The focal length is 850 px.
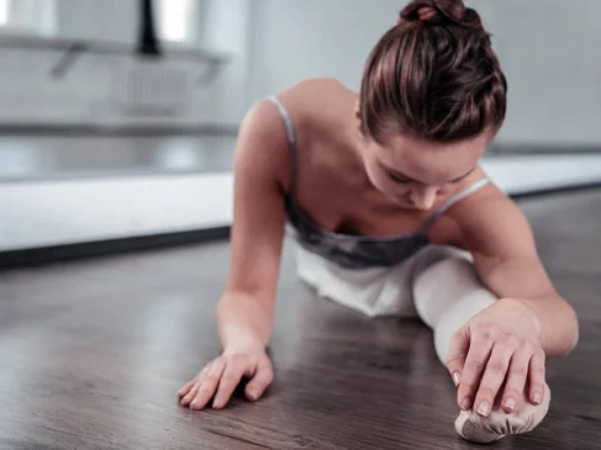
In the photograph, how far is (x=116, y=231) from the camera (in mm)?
1989

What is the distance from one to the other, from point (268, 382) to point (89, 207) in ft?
3.52

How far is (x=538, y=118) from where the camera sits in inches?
149

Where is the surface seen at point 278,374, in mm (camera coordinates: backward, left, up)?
(-1041, 27, -183)

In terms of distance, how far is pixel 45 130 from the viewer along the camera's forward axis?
173 inches

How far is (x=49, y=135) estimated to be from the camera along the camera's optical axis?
4.01 metres

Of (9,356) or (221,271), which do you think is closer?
(9,356)

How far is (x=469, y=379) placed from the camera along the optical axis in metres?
0.75

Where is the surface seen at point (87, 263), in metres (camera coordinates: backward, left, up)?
(-1.80, 0.45, -0.08)

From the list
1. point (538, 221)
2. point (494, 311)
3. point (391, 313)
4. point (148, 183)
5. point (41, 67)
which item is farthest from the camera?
point (41, 67)

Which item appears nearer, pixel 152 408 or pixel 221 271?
pixel 152 408

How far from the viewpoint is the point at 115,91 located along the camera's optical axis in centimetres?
516

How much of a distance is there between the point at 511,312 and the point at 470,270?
38 cm

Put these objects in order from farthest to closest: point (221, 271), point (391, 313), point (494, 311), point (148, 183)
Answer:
point (148, 183)
point (221, 271)
point (391, 313)
point (494, 311)

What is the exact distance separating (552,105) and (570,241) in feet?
5.33

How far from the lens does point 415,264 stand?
1.34 metres

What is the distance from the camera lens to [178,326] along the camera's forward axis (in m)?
1.27

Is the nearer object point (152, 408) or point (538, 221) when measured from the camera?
point (152, 408)

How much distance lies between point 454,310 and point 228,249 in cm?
103

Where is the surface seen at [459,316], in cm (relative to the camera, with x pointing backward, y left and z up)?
(-107, -20, -12)

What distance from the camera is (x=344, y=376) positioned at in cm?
104

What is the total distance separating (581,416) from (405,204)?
0.30 metres

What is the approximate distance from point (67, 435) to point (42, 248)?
106 cm
